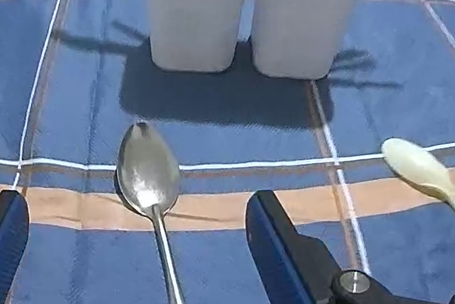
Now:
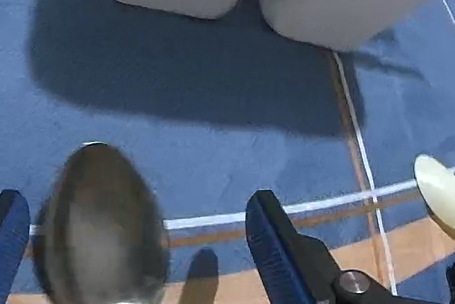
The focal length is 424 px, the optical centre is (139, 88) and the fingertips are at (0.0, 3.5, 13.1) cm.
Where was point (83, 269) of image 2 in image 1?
[136, 182]
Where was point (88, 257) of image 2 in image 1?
[137, 173]
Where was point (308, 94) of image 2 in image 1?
[285, 105]
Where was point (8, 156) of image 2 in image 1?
[107, 139]
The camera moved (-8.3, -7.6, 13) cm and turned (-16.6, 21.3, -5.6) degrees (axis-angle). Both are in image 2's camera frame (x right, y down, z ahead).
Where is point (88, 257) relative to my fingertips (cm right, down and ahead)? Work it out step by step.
Same point in image 1: (137, 173)
Lens distortion: large, but it mostly cancels out here
Without the rotation = (137, 173) rotated by (16.6, -21.3, 5.6) degrees = (-31, 41)
Parallax in y = 41 - 257 = -216 px
Pixels from centre = 41 - 88 = -47 px
Depth = (focal length · move down - pixels from centre · move ahead) / parallax = (424 · (-7.6) - (-47) · 13) / (-216) = (-3222.4 - (-611)) / (-216) = -2611.4 / (-216) = 12.1 cm
Right of the camera ≈ -1.5 cm
Down from the camera ≈ 5.1 cm
From the fingertips = (right, down, depth) - fingertips = (-1.5, 5.1, 12.1) - (0.0, 3.5, 13.1) = (-1.5, 1.6, -1.0) cm
Between the fingers? maybe
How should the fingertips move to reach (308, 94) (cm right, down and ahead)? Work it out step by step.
Same point in image 1: (285, 105)
Lens distortion: large, but it mostly cancels out here
Without the rotation = (285, 105) rotated by (16.6, -21.3, 5.6) degrees = (127, -13)
Parallax in x = 127 - 308 = -181 px
Pixels from centre = 127 - 139 = -12 px
Depth = (focal length · move right - pixels from centre · move ahead) / parallax = (424 · (-8.3) - (-12) · 13) / (-181) = (-3519.2 - (-156)) / (-181) = -3363.2 / (-181) = 18.6 cm
Right of the camera ≈ 7.9 cm
Down from the camera ≈ 0.3 cm
From the fingertips = (right, down, depth) - fingertips = (7.9, 0.3, 18.6) - (0.0, 3.5, 13.1) = (7.9, -3.2, 5.5) cm
Between the fingers? no
